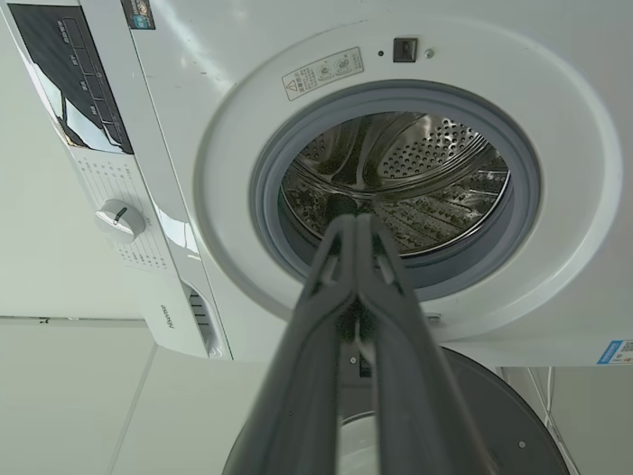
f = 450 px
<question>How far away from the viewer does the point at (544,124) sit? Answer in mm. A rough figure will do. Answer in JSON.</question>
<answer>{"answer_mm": 432}</answer>
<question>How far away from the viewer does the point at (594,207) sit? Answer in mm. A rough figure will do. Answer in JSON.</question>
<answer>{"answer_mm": 496}</answer>
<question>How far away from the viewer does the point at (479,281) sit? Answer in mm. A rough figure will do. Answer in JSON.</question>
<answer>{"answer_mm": 609}</answer>
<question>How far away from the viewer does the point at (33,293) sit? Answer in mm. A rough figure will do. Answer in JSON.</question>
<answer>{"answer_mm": 1602}</answer>
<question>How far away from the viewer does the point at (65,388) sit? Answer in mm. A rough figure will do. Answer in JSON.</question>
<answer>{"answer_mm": 1392}</answer>
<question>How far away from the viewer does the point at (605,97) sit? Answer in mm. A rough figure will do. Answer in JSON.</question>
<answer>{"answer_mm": 389}</answer>
